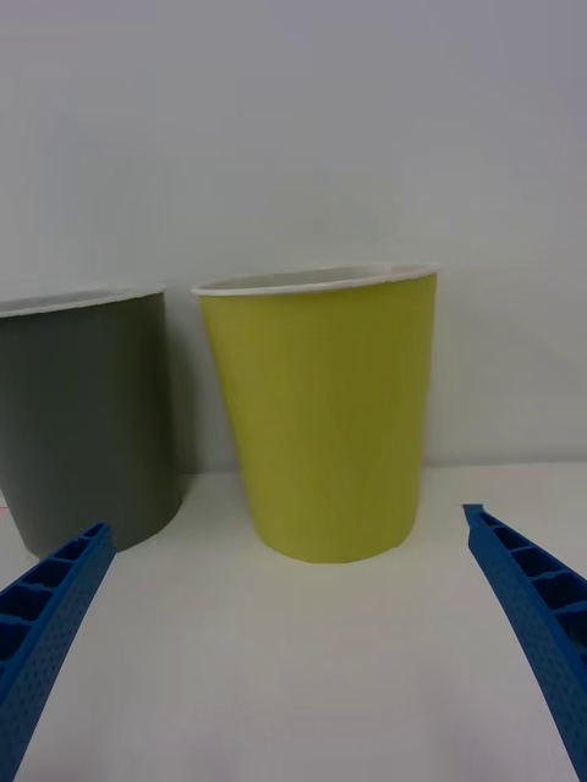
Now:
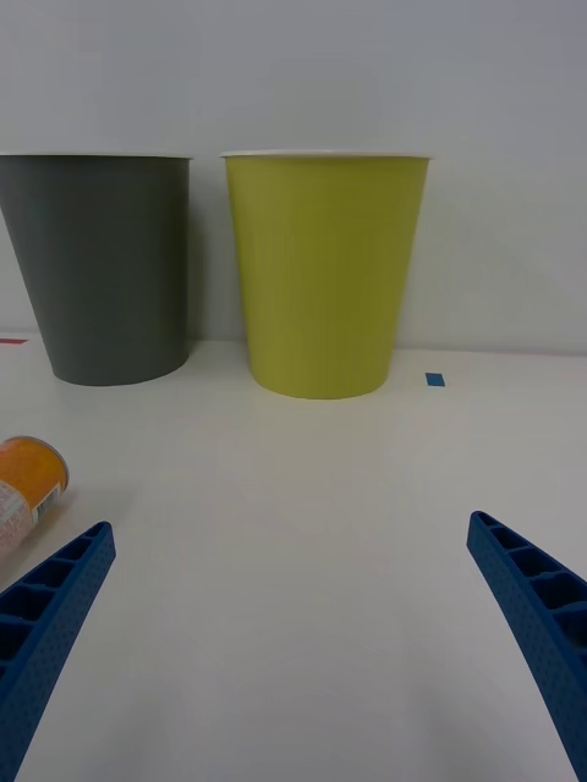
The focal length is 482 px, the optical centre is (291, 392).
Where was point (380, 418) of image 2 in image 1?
[414, 589]
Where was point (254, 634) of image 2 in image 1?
out of view
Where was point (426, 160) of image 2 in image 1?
[433, 276]
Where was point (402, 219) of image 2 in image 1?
[414, 346]
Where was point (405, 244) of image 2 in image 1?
[420, 372]
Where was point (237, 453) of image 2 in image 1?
[233, 672]
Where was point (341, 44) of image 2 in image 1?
[323, 152]
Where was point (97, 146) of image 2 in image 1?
[70, 279]
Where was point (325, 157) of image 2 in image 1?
[312, 291]
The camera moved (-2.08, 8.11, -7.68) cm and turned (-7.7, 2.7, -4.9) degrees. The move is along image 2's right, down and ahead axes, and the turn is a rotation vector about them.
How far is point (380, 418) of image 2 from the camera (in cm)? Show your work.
Match in image 1: (414, 589)
Lens distortion: small
Without the rotation = (414, 589) rotated by (7.7, -2.7, 4.9) degrees = (372, 524)
Disparity in y = 524 - 418 = 106 px
Pixels from centre = 524 - 392 = 132 px
Depth = (focal length * move down - pixels from centre * move ahead) / disparity = (482 * 8.11 - 132 * (-7.68)) / 106 = (3909.02 - (-1013.76)) / 106 = 4922.78 / 106 = 46.4 cm
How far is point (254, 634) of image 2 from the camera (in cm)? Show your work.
Match in image 1: out of view, so can't triangulate
Estimated depth ~ 24.2 cm
